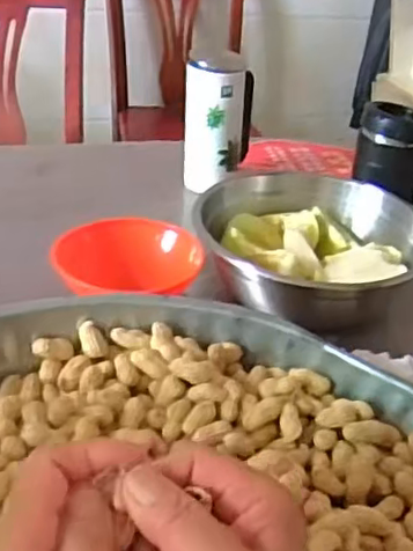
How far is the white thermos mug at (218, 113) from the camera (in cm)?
83.6
